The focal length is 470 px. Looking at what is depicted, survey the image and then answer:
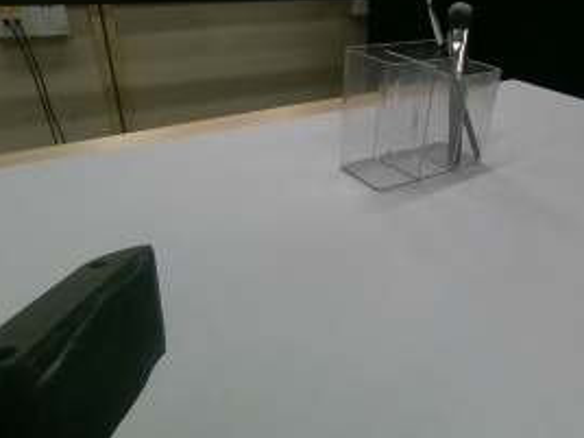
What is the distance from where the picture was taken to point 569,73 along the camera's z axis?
101.9cm

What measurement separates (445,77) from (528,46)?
3.117 feet

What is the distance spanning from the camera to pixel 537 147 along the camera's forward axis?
46.1cm

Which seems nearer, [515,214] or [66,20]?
[515,214]

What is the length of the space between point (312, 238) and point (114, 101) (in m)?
1.38

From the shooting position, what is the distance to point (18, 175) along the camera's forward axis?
15.53 inches

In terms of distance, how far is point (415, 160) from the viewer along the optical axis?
0.38 metres

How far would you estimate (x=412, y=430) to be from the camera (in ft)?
0.63

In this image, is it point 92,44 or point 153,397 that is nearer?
point 153,397

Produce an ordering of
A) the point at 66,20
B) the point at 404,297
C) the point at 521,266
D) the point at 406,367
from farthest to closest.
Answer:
the point at 66,20 > the point at 521,266 > the point at 404,297 > the point at 406,367

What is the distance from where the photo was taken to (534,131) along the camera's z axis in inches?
19.47

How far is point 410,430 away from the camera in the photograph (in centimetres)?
19.3

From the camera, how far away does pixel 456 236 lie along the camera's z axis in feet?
1.05

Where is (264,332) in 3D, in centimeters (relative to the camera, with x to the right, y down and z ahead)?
(-1.3, 5.8, 24.4)

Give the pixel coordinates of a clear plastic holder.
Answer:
(417, 112)

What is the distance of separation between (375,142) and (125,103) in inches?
52.99

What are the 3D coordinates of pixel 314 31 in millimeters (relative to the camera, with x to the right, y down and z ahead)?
(88, -685, 1747)

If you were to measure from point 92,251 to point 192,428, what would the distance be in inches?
5.98
